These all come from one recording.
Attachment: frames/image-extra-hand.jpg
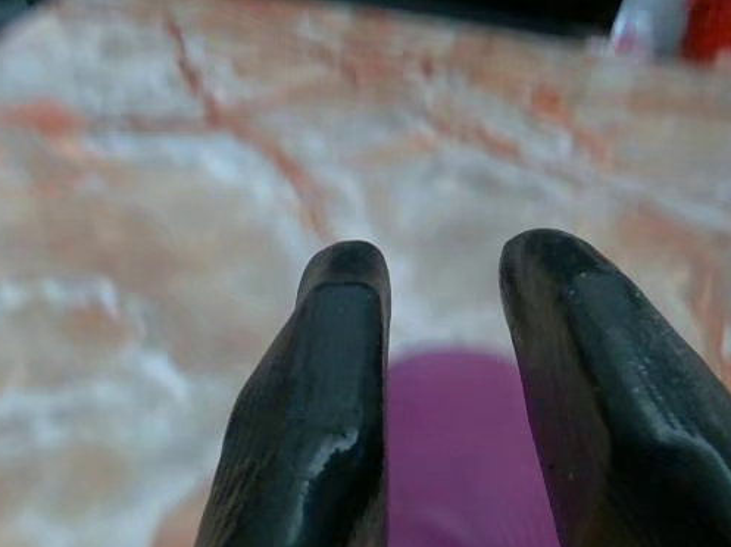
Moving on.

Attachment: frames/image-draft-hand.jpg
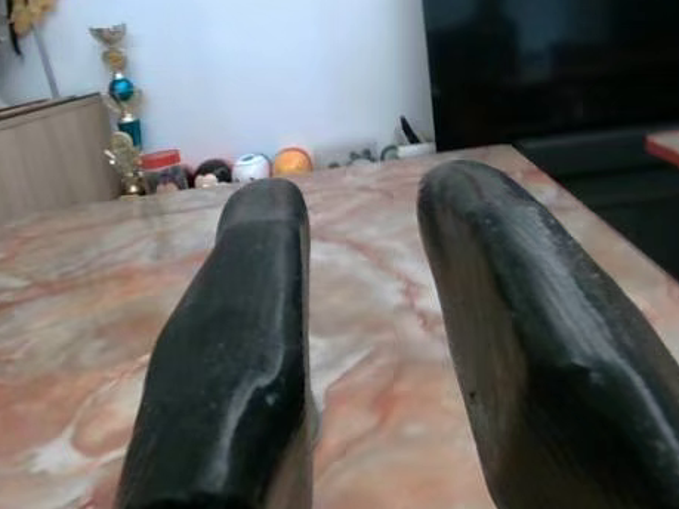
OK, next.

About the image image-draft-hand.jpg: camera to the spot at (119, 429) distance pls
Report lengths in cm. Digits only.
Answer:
37
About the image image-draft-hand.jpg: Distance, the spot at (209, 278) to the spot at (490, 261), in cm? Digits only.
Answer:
3
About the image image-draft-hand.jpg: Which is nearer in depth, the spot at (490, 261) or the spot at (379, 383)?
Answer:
spot at (490, 261)
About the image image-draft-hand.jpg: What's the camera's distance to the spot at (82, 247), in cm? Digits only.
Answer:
77
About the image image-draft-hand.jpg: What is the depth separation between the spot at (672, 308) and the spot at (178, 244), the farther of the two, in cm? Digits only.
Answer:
30
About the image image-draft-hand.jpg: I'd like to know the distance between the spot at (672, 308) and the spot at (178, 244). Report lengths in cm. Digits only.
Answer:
52
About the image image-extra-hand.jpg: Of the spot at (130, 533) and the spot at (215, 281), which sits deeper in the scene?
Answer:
spot at (215, 281)
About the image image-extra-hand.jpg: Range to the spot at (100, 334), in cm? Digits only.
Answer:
26
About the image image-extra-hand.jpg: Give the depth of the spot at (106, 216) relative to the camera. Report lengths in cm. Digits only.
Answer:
33
